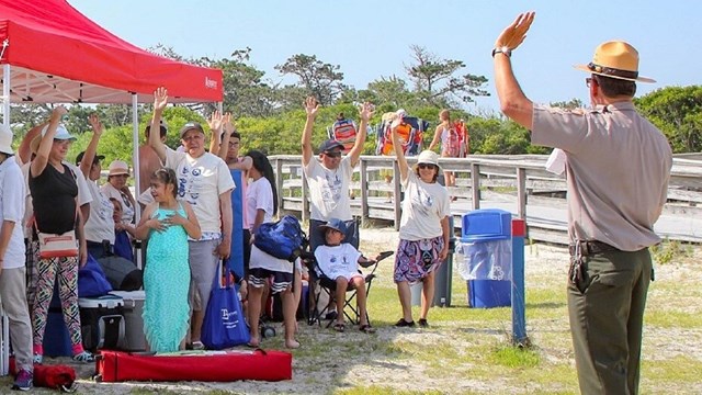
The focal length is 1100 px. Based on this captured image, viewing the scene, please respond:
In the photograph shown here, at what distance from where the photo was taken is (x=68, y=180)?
776 cm

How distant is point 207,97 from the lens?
433 inches

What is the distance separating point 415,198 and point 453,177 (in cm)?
954

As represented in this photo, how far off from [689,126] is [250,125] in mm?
13314

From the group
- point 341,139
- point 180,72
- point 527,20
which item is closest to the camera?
point 527,20

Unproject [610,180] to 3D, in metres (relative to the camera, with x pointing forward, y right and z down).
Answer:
(4.58, 1.08, -0.07)

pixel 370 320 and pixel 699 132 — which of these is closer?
pixel 370 320

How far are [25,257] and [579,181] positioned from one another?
4.42 meters

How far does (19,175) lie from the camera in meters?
6.88

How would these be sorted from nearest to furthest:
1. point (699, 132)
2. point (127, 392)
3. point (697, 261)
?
point (127, 392) < point (697, 261) < point (699, 132)

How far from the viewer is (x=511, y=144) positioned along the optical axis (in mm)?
31891

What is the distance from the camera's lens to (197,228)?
26.7 feet

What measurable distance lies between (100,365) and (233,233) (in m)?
1.91

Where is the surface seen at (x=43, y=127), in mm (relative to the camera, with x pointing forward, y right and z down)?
(8008, -2247, -509)

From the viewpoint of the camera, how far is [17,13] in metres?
8.66

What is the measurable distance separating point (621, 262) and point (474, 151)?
28173mm

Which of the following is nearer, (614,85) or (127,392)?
(614,85)

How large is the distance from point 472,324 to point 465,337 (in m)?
0.77

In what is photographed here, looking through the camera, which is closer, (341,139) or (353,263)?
(353,263)

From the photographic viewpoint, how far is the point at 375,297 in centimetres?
1250

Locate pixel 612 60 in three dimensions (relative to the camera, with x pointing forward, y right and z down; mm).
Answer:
(4621, 1102, -575)

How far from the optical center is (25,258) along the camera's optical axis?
7590 mm

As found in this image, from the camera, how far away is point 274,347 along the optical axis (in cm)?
900
